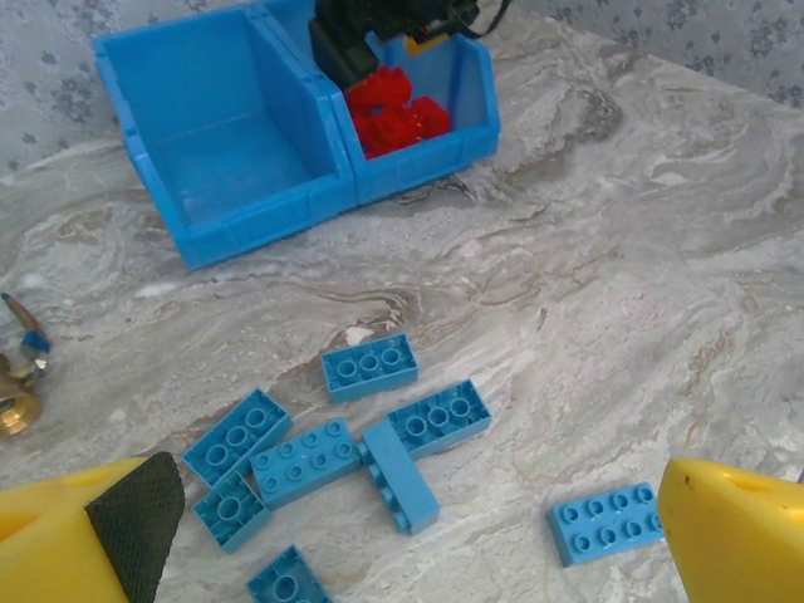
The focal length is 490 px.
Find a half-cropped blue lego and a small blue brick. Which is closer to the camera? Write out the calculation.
Half-cropped blue lego: pixel (604, 524), depth ≈ 28.6 cm
Small blue brick: pixel (381, 364), depth ≈ 35.5 cm
Comparison: 28.6 < 35.5
Closer: half-cropped blue lego
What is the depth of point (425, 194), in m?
0.487
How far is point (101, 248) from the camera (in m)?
0.444
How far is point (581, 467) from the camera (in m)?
0.324
